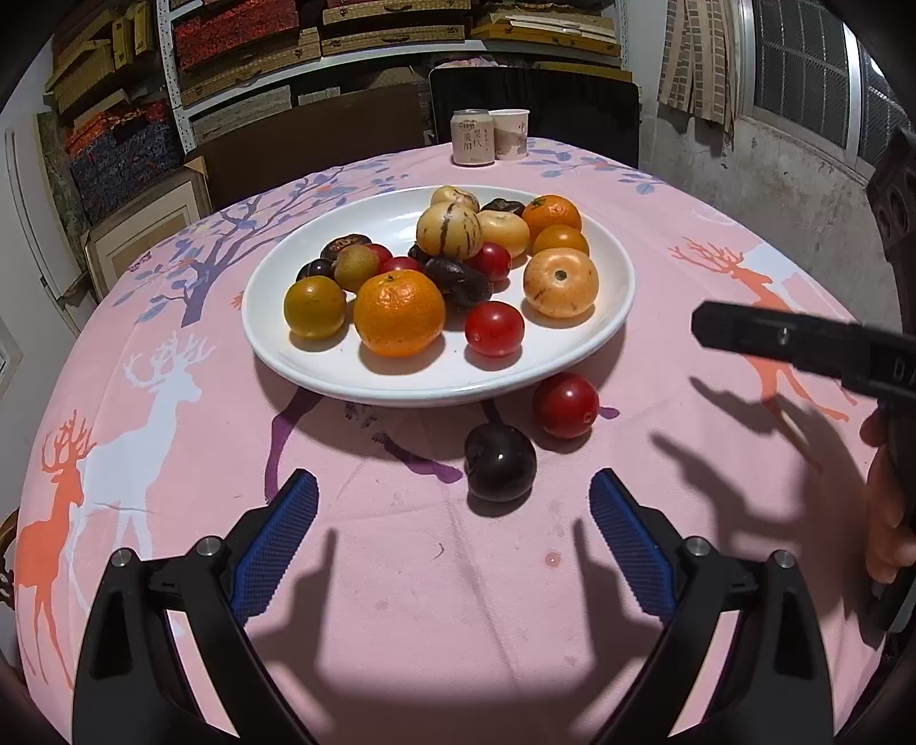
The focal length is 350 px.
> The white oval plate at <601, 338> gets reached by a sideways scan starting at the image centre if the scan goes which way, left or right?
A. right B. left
A.
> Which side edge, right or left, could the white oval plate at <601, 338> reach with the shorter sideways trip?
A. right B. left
A.
